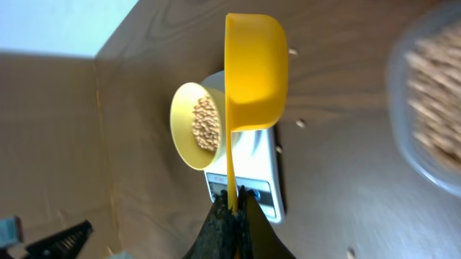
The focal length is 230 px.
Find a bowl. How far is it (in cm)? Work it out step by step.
Position in the image: (197, 157)
Edges: (196, 83), (198, 169)
Size in pixels = √((198 − 196)² + (169 − 83)²) = 86 px
Actual size ≈ 11.7 cm
Depth = focal length × actual size ÷ size in pixels = 230 × 11.7 ÷ 86 = 31.3 cm
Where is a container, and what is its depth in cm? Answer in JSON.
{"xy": [442, 175], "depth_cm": 14.4}
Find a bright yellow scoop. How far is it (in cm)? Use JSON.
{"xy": [255, 49], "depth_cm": 10.4}
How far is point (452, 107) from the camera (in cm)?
14.9
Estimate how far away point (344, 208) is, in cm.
26.1
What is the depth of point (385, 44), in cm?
21.5
